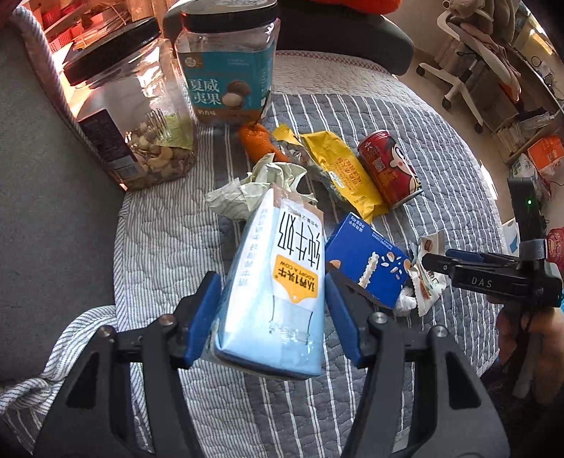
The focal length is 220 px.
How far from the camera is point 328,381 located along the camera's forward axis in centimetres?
18.0

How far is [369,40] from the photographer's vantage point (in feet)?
1.030

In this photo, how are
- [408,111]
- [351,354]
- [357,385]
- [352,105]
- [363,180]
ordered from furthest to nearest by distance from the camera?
[408,111] → [352,105] → [363,180] → [357,385] → [351,354]

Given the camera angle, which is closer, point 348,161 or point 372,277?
point 372,277

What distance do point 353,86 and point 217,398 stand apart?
465 mm

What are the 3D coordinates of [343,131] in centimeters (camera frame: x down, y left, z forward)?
(-13.1, -8.4, 27.2)

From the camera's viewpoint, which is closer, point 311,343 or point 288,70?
point 311,343

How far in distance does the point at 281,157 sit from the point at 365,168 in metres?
0.105

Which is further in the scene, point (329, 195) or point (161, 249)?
point (329, 195)

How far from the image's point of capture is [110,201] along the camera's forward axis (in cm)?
17.4

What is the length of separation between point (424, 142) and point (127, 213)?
0.444 meters

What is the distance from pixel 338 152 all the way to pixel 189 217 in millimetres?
179

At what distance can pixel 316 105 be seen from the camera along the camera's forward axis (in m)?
0.280

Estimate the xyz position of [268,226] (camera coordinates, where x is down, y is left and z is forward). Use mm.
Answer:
(-1, 7, 111)

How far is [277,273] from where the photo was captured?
97 mm

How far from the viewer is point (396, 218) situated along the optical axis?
9.87 inches

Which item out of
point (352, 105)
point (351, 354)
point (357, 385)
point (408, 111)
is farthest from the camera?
point (408, 111)

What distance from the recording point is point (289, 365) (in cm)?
7.4

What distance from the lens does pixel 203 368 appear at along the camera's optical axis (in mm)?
168

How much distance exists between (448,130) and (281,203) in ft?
1.443

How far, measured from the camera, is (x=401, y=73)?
39.8cm

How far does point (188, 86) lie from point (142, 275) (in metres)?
0.203

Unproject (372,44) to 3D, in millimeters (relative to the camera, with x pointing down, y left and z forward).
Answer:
(-389, -202, 322)
